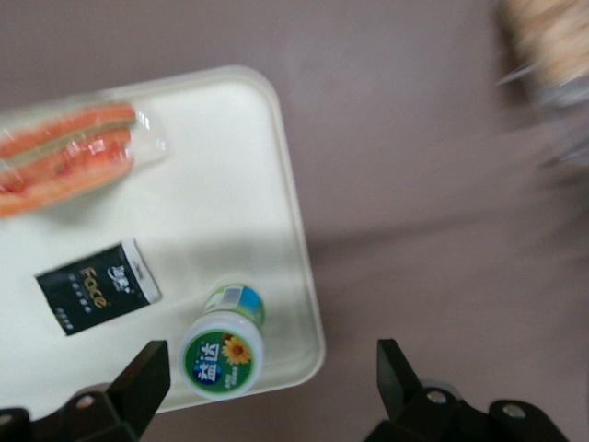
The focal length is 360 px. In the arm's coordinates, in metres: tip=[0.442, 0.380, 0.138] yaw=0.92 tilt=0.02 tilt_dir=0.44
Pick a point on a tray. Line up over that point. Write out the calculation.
Tray: pixel (212, 215)
Where the gripper would land: (284, 261)
Gap right in the picture: about -0.058 m
Gap up in the picture: about 0.040 m
Picture right, in the arm's axes = (cos(yaw), sin(yaw)) = (cos(0.92), sin(0.92)) = (0.606, 0.796)
Picture up, in the arm's axes = (-sin(yaw), cos(yaw)) = (-0.796, 0.606)
Move = gap right * picture right + gap up * picture up = -0.058 * (0.606, 0.796) + 0.040 * (-0.796, 0.606) = (-0.067, -0.022) m
Goal = tip + move = (0.442, 0.380) + (-0.067, -0.022) = (0.375, 0.358) m
Length of the move = sqrt((-0.067)^2 + (-0.022)^2) = 0.071 m
Lined up before moving (within 0.02 m)? 0.071 >= 0.02, so no
